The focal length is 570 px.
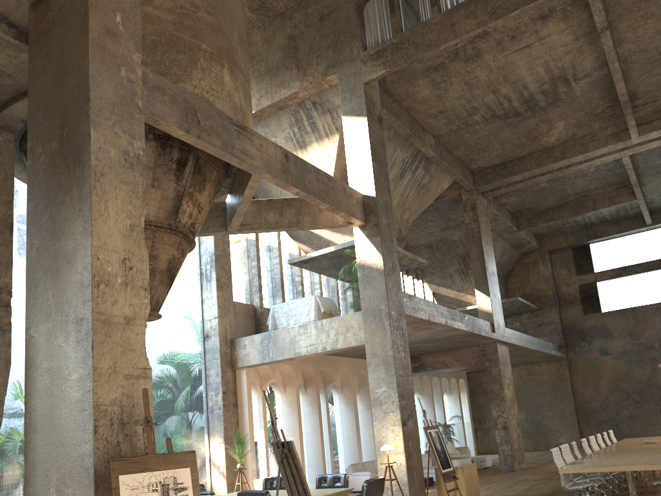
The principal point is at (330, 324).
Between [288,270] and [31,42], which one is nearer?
[31,42]

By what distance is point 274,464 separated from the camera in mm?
47481

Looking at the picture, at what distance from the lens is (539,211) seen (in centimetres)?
2227

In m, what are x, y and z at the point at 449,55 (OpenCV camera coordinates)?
(2.59, -5.84, 12.32)

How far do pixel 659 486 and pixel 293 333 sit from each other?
8004 millimetres

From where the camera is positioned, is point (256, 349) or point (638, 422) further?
point (638, 422)

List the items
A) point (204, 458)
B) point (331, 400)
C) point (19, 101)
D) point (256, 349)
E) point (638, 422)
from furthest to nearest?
point (331, 400) > point (204, 458) > point (638, 422) > point (256, 349) > point (19, 101)

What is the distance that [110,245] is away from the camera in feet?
17.2

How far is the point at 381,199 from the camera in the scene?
1173 cm

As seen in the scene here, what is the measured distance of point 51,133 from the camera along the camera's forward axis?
5.66 m

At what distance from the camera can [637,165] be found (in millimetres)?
18796

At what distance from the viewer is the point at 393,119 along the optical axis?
13660mm

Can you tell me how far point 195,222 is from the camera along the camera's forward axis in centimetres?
925

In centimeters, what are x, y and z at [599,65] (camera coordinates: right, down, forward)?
(624, -601, 1316)

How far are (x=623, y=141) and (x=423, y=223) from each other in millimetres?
7040

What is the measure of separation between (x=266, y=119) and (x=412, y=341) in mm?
6978

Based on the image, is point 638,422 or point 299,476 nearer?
point 299,476

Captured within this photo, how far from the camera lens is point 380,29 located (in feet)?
40.4

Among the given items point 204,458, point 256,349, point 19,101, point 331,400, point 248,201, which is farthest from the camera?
point 331,400

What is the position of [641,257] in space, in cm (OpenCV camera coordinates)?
(2715, -588, 4956)

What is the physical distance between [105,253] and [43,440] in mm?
1789

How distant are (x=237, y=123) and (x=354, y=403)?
1072 centimetres

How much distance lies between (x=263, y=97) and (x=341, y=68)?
7.37 ft
